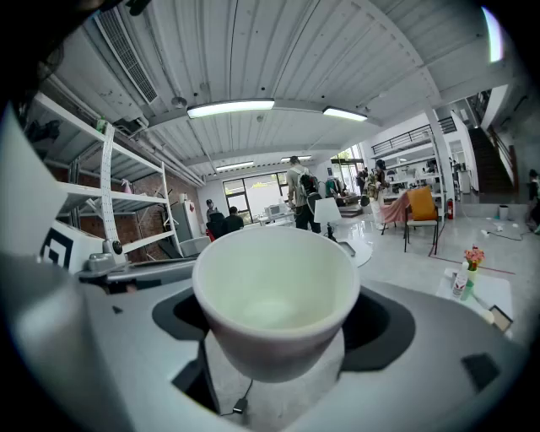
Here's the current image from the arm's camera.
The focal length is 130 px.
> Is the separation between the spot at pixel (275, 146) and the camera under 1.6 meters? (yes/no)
no
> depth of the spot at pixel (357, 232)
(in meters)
approx. 2.7 meters
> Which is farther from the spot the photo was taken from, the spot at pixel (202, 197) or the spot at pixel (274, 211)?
the spot at pixel (202, 197)
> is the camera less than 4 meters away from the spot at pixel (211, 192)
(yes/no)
no
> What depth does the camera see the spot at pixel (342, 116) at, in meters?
approx. 2.0 meters
